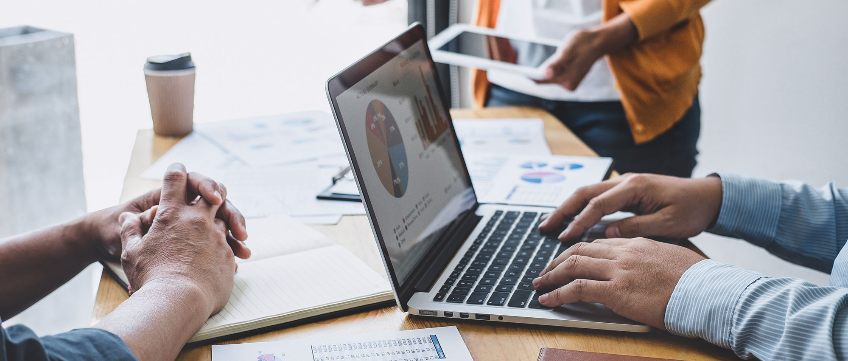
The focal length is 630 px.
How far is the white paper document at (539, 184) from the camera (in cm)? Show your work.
Edge pixels: (468, 171), (611, 171)
Actual size ≈ 26.2 cm
Size in pixels = 611 − 468 = 143 px
Distance from the camera = focal length × actual size / size in pixels = 630 × 26.2 / 143 = 115.4 cm
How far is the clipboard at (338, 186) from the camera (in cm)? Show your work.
Edge pixels: (316, 196), (360, 196)
Actual size ≈ 7.7 cm
Size in pixels = 360 − 316 = 44 px
Distance from the camera = focal length × actual size / size in pixels = 630 × 7.7 / 44 = 110.2 cm
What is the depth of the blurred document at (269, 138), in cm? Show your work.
Edge pixels: (195, 131), (332, 116)
Actual size ≈ 30.9 cm
Size in pixels = √((332 − 195)² + (131 − 116)²) = 138 px
Distance from the camera = focal length × actual size / size in pixels = 630 × 30.9 / 138 = 141.1 cm
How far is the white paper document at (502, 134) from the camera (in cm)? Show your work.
Edge pixels: (457, 136), (545, 136)
Actual size ≈ 20.1 cm
Size in pixels = 545 − 457 = 88 px
Distance from the camera = focal length × actual size / size in pixels = 630 × 20.1 / 88 = 143.9 cm
